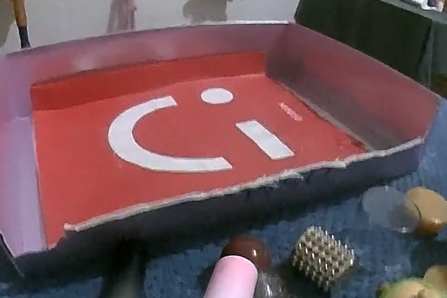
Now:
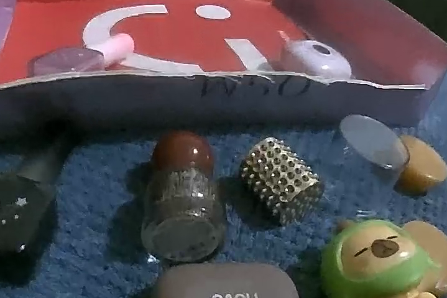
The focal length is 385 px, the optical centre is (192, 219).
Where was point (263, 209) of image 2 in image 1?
[315, 287]
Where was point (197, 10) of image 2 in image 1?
[202, 96]
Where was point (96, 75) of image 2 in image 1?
[161, 206]
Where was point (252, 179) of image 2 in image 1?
[302, 266]
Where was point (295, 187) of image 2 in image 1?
[339, 268]
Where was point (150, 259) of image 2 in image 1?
out of view
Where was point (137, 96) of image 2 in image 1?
[194, 212]
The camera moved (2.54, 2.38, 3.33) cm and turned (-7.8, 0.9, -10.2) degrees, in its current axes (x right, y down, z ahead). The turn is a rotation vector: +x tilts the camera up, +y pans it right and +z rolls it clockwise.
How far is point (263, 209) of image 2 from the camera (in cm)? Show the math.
Same point in image 1: (315, 287)
Lens distortion: too large to triangulate
Depth by eye ≈ 16.5 cm
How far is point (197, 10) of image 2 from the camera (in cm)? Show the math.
Same point in image 1: (202, 96)
Lens distortion: too large to triangulate
Depth by eye ≈ 31.5 cm
